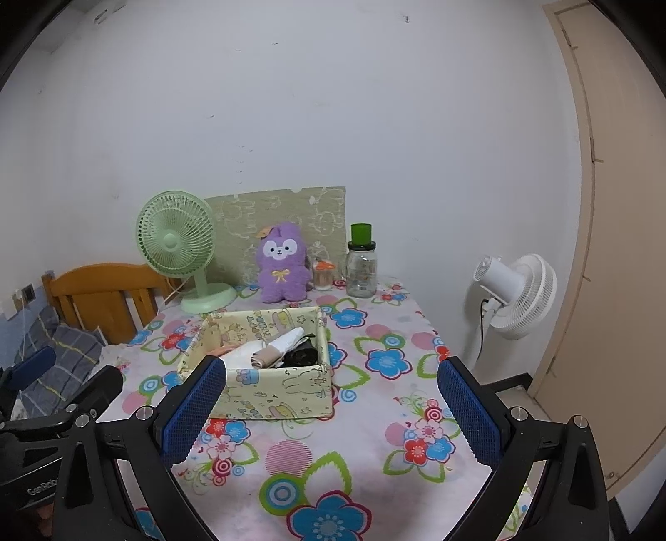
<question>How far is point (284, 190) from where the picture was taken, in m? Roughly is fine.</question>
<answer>0.69</answer>
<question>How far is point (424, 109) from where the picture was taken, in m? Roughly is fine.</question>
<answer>0.60</answer>
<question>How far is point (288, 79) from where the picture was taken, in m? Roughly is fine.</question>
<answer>0.55</answer>
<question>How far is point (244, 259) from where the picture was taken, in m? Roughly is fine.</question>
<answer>0.76</answer>
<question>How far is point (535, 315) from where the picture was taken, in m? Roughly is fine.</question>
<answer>0.54</answer>
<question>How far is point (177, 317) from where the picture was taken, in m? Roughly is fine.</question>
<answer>0.59</answer>
